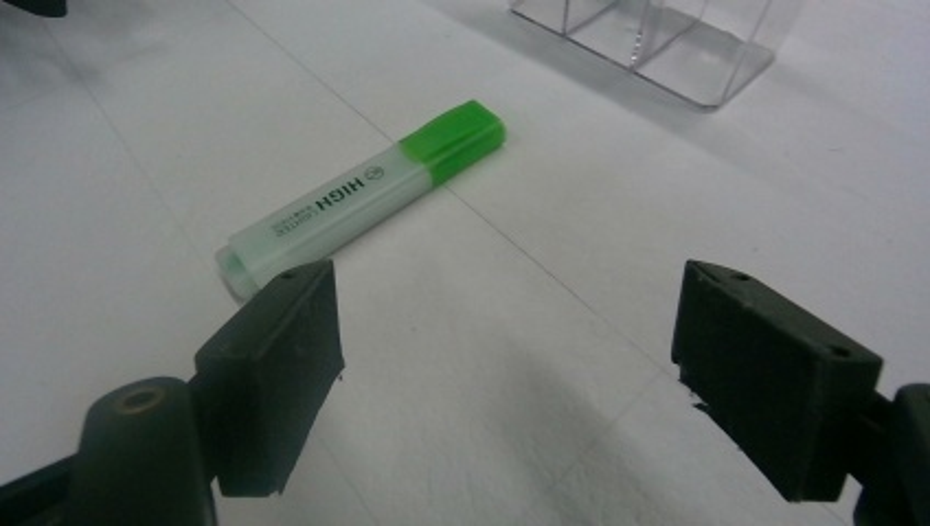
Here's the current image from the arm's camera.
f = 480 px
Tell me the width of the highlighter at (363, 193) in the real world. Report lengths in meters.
A grasp on the highlighter at (363, 193) requires a jaw opening of about 0.023m.

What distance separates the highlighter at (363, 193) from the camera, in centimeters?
In this image, the depth of the highlighter at (363, 193) is roughly 17.7cm.

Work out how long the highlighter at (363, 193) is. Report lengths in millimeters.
A ruler laid along the highlighter at (363, 193) would read about 121mm.

